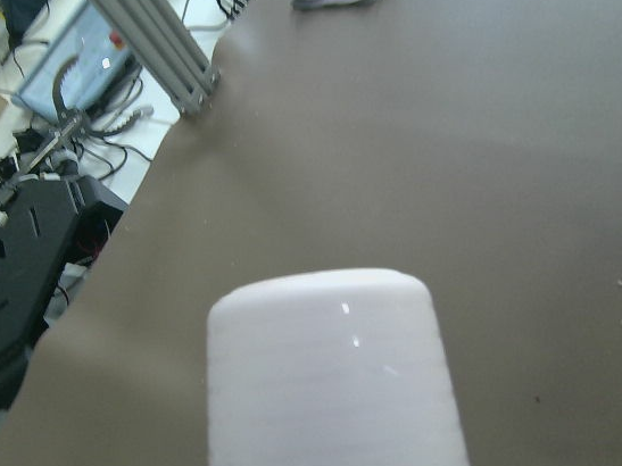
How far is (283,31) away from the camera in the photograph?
78.9 centimetres

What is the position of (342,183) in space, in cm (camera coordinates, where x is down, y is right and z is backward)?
(-5.5, 3.5, -59.0)

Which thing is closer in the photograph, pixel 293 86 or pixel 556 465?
pixel 556 465

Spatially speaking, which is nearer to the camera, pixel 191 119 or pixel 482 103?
pixel 482 103

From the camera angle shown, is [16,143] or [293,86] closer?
[293,86]

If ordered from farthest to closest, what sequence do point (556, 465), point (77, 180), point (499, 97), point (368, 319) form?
point (77, 180), point (499, 97), point (556, 465), point (368, 319)

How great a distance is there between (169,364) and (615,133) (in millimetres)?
489

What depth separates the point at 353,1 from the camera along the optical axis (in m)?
0.751

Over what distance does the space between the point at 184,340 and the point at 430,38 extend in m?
0.464

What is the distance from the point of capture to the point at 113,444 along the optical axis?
0.531 meters

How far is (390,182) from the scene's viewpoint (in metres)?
0.563

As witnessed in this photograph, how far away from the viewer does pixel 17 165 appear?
1.047 m

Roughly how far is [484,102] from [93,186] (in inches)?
22.50

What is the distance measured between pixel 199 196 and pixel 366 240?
0.249m

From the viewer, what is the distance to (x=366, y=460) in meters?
0.086

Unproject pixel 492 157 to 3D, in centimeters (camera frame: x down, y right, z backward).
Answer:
(-7.5, 18.0, -52.7)

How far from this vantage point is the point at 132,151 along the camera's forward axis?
956mm

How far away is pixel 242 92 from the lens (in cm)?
75.0

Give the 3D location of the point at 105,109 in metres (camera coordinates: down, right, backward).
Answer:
(-0.245, -0.408, -1.044)

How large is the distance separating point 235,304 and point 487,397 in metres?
0.365

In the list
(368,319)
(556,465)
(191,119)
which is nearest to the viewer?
(368,319)

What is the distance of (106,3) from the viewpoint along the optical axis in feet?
1.767

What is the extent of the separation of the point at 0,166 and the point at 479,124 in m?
0.927
